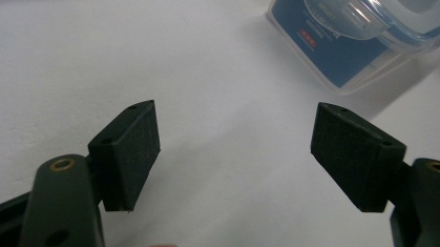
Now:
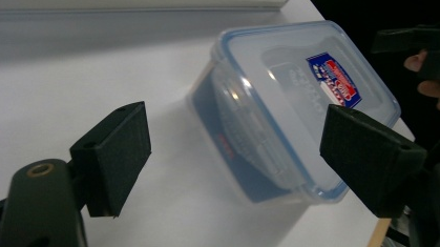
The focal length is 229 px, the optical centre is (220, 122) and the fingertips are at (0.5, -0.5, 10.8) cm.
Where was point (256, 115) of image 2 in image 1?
out of view
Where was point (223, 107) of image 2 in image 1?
out of view
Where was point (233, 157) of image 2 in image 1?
[316, 45]
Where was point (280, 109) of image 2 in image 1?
out of view
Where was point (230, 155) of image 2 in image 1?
[312, 44]
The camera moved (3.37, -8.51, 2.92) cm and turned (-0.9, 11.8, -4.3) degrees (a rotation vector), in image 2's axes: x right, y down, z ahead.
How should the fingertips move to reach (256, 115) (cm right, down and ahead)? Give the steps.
Match in image 1: out of view, so can't triangulate
Depth ≈ 13.1 cm
Right of the camera = (x − centre x) × depth ÷ focal length = (256 − 220) × 13.1 ÷ 229 = 2.1 cm
Down from the camera = (y − centre y) × depth ÷ focal length = (115 − 122) × 13.1 ÷ 229 = -0.4 cm
From the fingertips = (right, down, depth) − fingertips = (2.1, -0.4, 13.1) − (0.5, -0.5, 10.8) = (1.6, 0.1, 2.3) cm
If I closed now, would that point be between the fingertips? no
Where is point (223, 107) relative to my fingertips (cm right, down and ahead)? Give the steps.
Match in image 1: out of view, so can't triangulate
Depth ≈ 15.4 cm
Right of the camera = (x − centre x) × depth ÷ focal length = (223 − 220) × 15.4 ÷ 229 = 0.2 cm
Down from the camera = (y − centre y) × depth ÷ focal length = (107 − 122) × 15.4 ÷ 229 = -1.0 cm
From the fingertips = (right, down, depth) − fingertips = (0.2, -1.0, 15.4) − (0.5, -0.5, 10.8) = (-0.3, -0.5, 4.6) cm
If I closed now, would that point be between the fingertips? no
